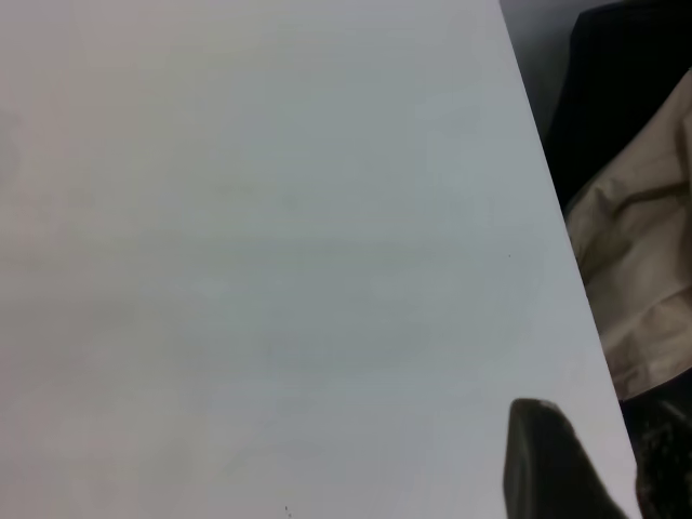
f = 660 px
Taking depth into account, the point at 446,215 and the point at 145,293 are 249 millimetres apart.
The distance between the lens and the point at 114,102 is 566 millimetres.
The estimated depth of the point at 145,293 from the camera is 482 millimetres.
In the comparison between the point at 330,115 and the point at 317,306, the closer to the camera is the point at 317,306.
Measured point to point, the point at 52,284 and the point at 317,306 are 191 millimetres apart.
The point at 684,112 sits 689 millimetres from the camera.
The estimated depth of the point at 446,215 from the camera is 550 millimetres.
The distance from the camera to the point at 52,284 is 476 millimetres.
